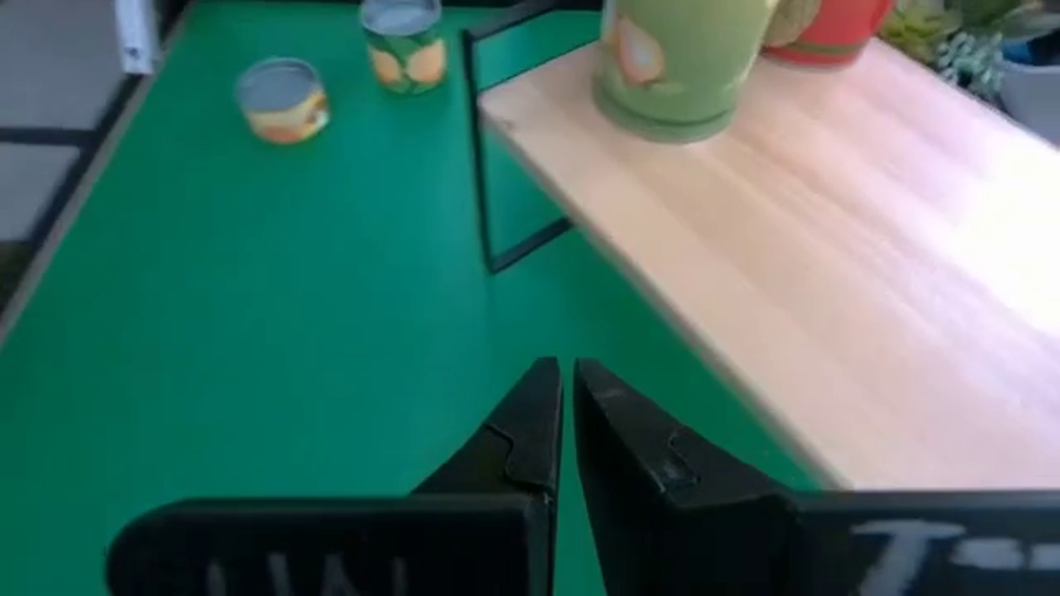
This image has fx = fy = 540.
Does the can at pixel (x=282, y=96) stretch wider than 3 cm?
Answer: yes
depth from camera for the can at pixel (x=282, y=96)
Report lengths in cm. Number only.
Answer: 42.1
